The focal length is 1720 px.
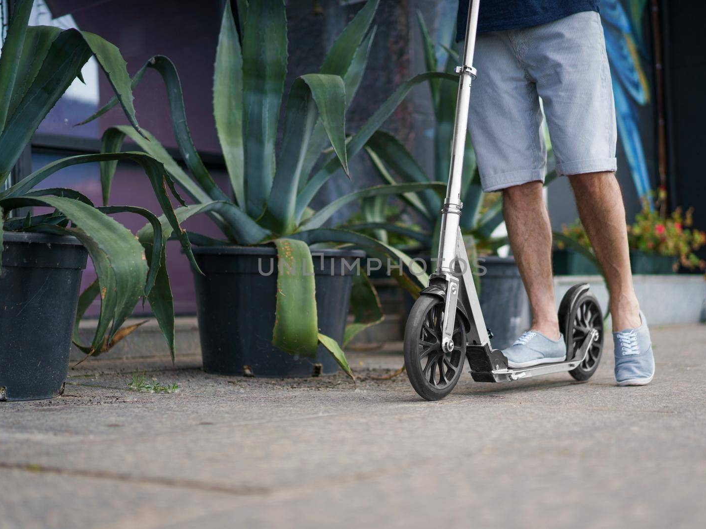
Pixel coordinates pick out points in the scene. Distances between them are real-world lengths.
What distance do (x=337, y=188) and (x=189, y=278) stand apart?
1413 mm

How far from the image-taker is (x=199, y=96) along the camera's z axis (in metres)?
7.55

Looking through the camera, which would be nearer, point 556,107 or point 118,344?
point 556,107

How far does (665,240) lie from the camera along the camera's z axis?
11932 mm

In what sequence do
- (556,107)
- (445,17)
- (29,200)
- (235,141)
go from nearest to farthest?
(29,200) < (556,107) < (235,141) < (445,17)

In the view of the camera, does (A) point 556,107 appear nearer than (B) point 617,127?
Yes

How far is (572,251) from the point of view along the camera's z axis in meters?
10.9

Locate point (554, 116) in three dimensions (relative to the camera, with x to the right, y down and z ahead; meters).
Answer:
(0.50, -0.37, 4.25)

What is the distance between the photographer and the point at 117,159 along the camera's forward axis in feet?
12.1

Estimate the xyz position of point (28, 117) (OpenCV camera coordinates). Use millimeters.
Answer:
(-683, -310, 3620)

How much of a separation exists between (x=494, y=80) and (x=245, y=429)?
5.97 feet

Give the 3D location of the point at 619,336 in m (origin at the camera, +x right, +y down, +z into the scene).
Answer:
(0.68, 0.18, 4.37)

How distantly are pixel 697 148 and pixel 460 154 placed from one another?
9226mm

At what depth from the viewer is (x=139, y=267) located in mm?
3452

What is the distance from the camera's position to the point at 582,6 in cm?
416

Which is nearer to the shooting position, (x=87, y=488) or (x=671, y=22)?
(x=87, y=488)

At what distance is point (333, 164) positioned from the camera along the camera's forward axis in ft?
16.6

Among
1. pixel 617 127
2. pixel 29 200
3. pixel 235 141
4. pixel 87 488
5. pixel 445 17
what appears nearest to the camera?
pixel 87 488

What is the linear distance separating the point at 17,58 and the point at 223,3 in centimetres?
398

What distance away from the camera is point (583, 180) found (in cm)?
429

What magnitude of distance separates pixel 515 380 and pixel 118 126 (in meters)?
1.56

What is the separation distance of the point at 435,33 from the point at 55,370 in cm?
526

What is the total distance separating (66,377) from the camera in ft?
13.6
